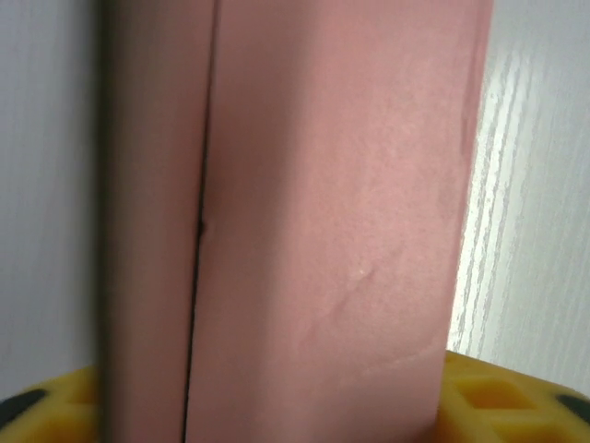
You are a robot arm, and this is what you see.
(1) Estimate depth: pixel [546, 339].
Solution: Around 15.3 cm.
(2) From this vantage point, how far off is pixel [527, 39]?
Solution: Somewhere near 14.1 cm.
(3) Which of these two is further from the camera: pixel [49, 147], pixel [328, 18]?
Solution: The farther one is pixel [49, 147].
